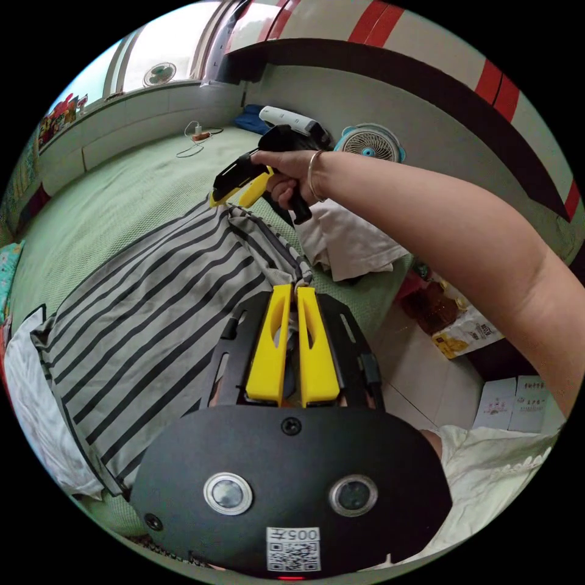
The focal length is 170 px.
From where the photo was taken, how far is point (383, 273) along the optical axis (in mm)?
465

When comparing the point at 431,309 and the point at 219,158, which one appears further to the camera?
the point at 431,309

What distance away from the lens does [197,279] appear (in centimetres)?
30.6

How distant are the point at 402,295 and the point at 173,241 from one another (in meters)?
1.46

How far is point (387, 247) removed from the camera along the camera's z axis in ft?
1.41

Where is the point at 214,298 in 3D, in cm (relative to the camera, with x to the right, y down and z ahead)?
(-15.5, 0.2, 30.2)

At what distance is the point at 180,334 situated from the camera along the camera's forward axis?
25.5 centimetres

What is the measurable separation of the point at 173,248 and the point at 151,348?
22.2 centimetres

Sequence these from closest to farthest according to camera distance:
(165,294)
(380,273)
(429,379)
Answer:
1. (165,294)
2. (380,273)
3. (429,379)

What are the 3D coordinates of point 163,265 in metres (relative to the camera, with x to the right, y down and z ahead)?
(-0.280, -0.068, 0.294)

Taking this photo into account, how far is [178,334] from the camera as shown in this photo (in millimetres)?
254

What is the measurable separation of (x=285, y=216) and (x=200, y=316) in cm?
33.7

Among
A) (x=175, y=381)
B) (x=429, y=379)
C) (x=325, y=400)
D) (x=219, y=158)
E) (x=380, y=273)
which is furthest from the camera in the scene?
(x=429, y=379)

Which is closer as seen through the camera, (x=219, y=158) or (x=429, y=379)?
(x=219, y=158)

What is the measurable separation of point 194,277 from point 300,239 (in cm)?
24.7

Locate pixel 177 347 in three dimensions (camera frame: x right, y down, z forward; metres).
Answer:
(-0.202, 0.085, 0.243)

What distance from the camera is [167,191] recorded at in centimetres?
41.1

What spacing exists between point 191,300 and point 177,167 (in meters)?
0.71

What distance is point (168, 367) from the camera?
222 mm

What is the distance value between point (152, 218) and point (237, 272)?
330 mm

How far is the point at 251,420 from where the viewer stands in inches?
1.88

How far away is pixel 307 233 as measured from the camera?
1.226 feet

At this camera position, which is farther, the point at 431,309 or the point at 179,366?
the point at 431,309
